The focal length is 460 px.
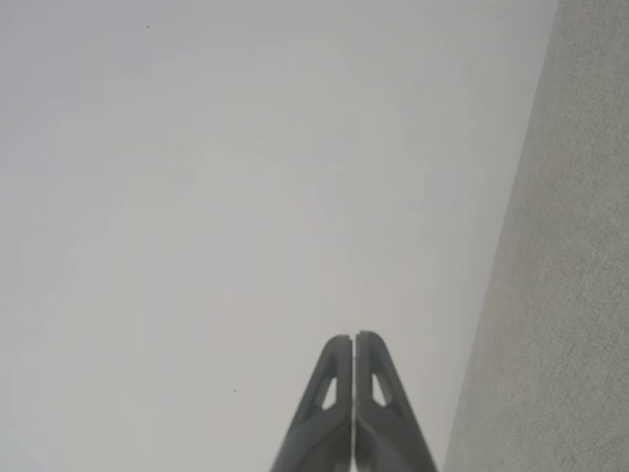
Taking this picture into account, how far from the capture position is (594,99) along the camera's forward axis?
247 mm

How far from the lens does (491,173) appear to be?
53.2cm

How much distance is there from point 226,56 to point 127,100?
114 mm

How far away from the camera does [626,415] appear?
19.3 cm

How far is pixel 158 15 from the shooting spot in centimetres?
48.3

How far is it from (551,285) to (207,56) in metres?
0.40

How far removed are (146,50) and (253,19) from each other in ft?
0.37

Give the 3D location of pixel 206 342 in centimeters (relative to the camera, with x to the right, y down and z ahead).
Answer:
(-14.0, 14.1, 60.5)

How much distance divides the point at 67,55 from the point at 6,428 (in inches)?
19.92

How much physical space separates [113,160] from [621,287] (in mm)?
494

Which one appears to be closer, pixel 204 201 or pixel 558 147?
pixel 558 147

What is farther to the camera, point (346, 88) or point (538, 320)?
point (346, 88)

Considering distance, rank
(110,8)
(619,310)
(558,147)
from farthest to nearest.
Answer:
(110,8), (558,147), (619,310)

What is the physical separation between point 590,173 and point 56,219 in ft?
1.75

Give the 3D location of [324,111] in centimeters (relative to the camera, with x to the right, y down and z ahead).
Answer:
(1.2, -13.5, 51.3)

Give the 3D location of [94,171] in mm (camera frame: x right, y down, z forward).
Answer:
(-240, -70, 525)

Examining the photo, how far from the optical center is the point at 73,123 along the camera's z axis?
0.51 m

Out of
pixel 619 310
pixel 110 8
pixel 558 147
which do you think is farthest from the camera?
pixel 110 8

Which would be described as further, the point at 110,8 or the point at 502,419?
the point at 110,8

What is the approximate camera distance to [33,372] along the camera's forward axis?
0.61 metres

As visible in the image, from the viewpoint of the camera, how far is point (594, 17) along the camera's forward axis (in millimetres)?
257

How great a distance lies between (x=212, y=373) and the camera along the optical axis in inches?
24.46

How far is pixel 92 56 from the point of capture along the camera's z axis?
19.18 inches
